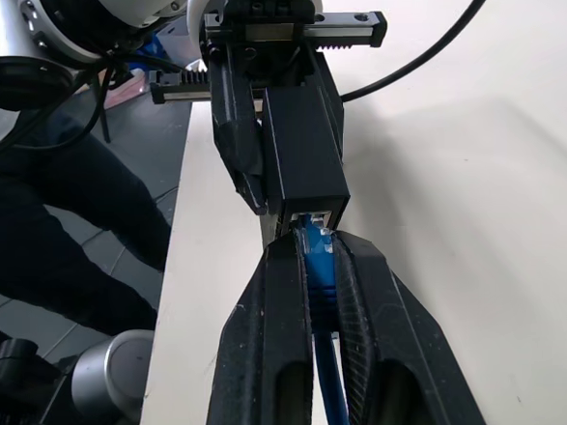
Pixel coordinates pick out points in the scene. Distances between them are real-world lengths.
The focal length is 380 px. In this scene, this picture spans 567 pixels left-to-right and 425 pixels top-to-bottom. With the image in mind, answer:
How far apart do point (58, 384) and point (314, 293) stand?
17.11 inches

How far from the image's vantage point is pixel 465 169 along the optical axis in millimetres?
234

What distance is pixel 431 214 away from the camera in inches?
8.79

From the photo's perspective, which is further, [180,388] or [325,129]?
[180,388]

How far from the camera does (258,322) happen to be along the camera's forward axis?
0.066 metres

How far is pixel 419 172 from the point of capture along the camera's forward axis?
0.243m

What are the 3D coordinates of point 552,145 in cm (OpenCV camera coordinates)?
(16.0, -4.0, 22.7)

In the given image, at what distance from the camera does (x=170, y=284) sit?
0.242 m

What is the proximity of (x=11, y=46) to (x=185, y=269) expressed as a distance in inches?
6.90

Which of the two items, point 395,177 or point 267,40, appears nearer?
point 267,40

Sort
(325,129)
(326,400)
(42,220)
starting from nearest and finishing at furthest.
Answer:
(326,400) < (325,129) < (42,220)

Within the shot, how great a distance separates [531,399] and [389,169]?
14.4 centimetres

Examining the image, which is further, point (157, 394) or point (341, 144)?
point (157, 394)

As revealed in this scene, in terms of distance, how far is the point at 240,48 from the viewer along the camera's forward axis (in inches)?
5.88

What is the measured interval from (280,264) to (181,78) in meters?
0.126

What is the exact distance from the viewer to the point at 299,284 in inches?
2.83

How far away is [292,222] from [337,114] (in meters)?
0.052

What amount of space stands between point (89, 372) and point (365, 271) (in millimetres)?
373

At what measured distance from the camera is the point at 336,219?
4.43 inches

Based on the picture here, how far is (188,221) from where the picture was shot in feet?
0.904

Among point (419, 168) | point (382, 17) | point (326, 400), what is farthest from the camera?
point (419, 168)

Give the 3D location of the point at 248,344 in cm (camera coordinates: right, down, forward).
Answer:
(-0.6, 2.2, 6.2)

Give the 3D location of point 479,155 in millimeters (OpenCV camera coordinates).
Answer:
(122, -36, 237)
